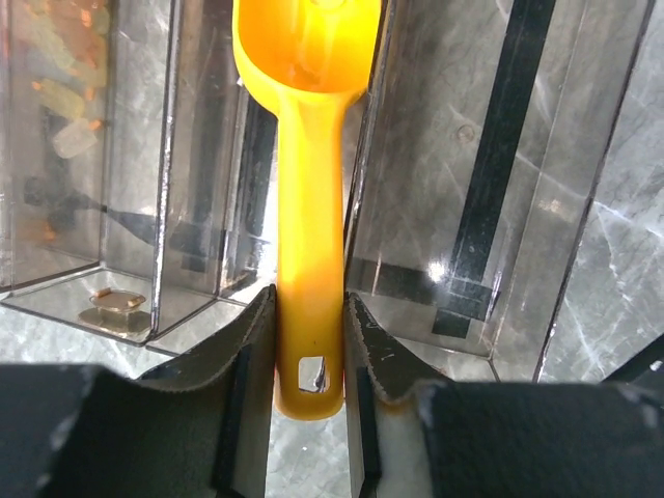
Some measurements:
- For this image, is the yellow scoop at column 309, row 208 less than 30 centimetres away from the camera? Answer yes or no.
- Yes.
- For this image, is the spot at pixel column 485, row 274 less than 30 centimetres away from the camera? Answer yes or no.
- Yes.
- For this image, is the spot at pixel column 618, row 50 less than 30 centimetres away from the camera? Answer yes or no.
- Yes.
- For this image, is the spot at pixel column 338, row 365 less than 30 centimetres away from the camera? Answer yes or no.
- Yes.
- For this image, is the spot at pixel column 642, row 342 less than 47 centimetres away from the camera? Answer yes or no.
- Yes.
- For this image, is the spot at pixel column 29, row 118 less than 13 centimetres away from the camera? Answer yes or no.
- No.
